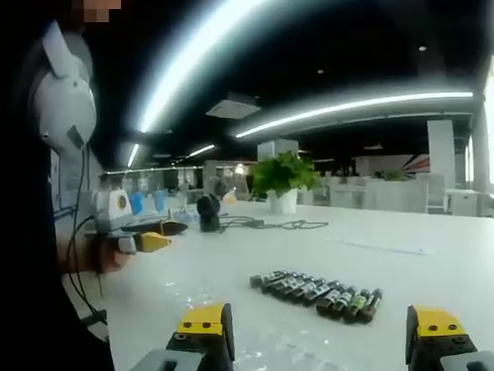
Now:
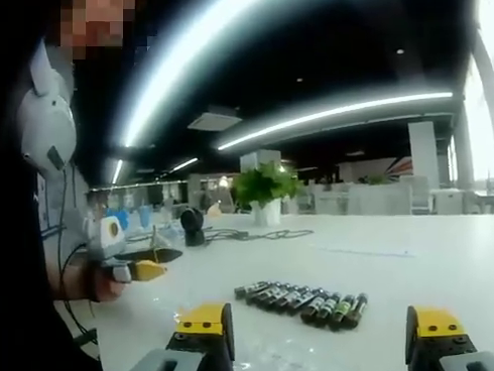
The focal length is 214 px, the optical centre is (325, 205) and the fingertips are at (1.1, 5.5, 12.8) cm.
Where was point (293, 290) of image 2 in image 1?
[310, 281]
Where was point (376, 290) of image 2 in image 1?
[391, 287]
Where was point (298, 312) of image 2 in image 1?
[314, 303]
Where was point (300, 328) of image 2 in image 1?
[315, 319]
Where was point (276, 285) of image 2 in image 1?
[293, 276]
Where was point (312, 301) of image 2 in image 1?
[327, 294]
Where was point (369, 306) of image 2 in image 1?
[384, 302]
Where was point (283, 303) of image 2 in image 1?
[299, 294]
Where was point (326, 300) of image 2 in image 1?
[341, 294]
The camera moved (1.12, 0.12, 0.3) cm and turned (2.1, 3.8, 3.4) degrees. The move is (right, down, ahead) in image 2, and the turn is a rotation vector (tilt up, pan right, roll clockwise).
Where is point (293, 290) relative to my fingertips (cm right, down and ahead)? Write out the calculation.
Match in image 1: (310, 281)
Lens distortion: small
With the camera's turn undone = (310, 281) rotated by (-2.1, -3.8, -3.4) degrees = (300, 292)
Shift in x = 300 − 293 = 7 px, too small to triangulate
Depth ≈ 31.4 cm
Right of the camera ≈ -5.0 cm
Down from the camera ≈ 13.4 cm
Offset = (right, down, depth) − fingertips = (-5.0, 13.4, 31.4) − (1.1, 5.5, 12.8) = (-6.1, 7.9, 18.6) cm
Between the fingers? no
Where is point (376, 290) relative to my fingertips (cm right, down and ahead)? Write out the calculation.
Match in image 1: (391, 287)
Lens distortion: small
With the camera's turn undone = (391, 287) rotated by (-2.1, -3.8, -3.4) degrees = (381, 291)
Shift in x = 381 − 376 = 5 px, too small to triangulate
Depth ≈ 32.3 cm
Right of the camera ≈ 8.3 cm
Down from the camera ≈ 14.0 cm
Offset = (right, down, depth) − fingertips = (8.3, 14.0, 32.3) − (1.1, 5.5, 12.8) = (7.2, 8.5, 19.5) cm
Between the fingers? no
